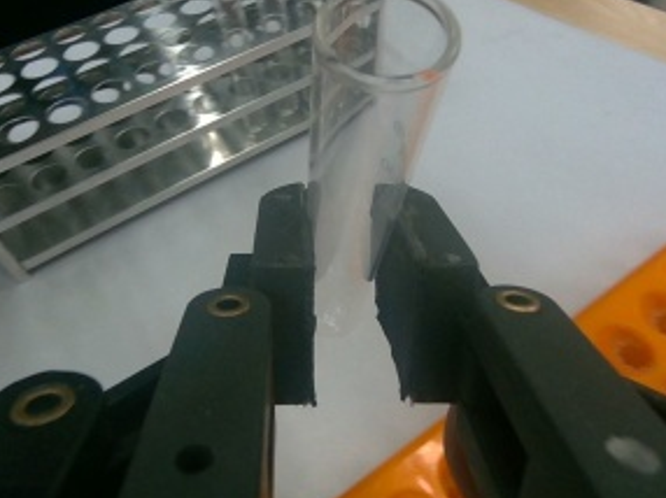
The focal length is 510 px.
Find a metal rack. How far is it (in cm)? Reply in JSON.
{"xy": [87, 122], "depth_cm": 23.4}
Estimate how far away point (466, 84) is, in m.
0.34
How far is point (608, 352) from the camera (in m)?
0.16
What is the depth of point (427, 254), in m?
0.08
